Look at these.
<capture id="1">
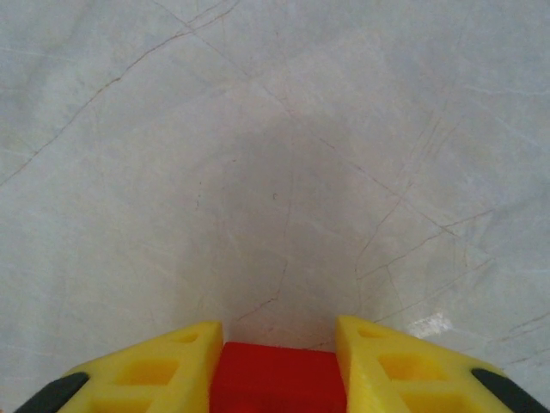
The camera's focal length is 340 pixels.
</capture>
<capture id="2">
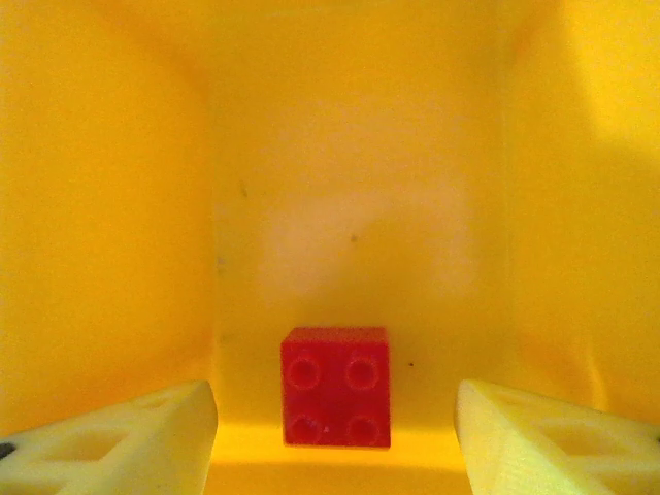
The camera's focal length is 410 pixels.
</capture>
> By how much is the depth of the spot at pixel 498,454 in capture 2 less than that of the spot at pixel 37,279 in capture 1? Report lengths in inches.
1.0
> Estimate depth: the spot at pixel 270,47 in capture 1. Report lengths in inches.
3.3
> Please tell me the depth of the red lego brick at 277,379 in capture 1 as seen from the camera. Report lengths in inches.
3.2
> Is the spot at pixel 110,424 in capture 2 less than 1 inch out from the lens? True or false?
False
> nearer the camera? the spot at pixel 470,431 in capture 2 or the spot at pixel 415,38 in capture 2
spot at pixel 470,431 in capture 2
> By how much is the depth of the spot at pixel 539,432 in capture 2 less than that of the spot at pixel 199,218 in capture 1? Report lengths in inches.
0.9
